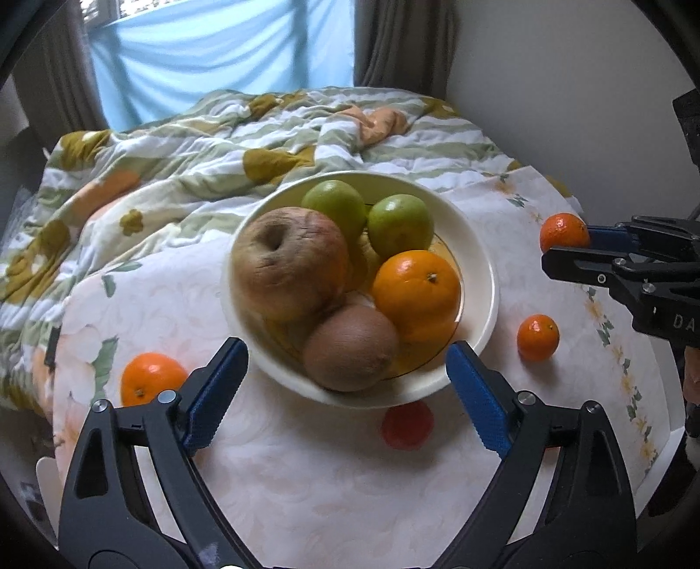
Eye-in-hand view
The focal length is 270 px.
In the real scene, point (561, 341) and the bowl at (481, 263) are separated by 11.5 centimetres, point to point.
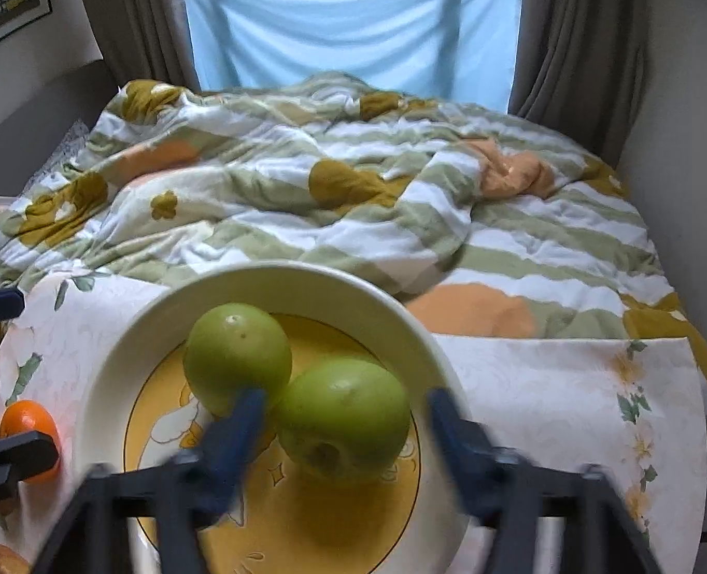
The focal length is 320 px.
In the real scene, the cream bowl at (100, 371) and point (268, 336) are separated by 10.8 centimetres, point to point.
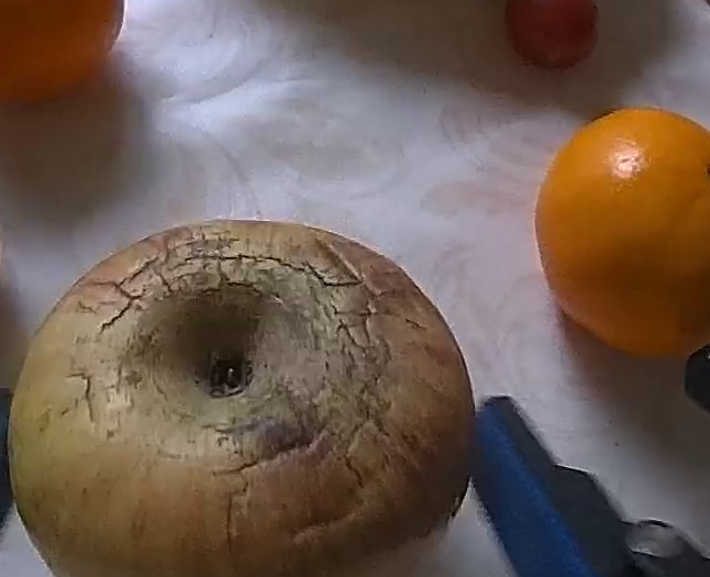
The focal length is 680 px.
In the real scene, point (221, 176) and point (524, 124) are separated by 9.0 centimetres, point to point.
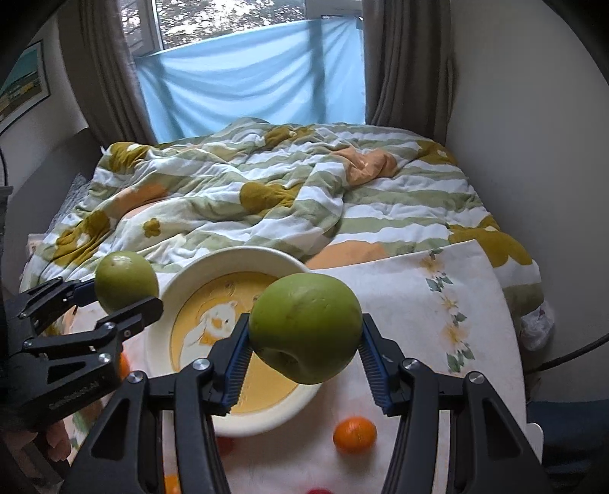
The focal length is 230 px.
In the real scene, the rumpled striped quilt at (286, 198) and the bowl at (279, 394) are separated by 50.3 centimetres, point to point.
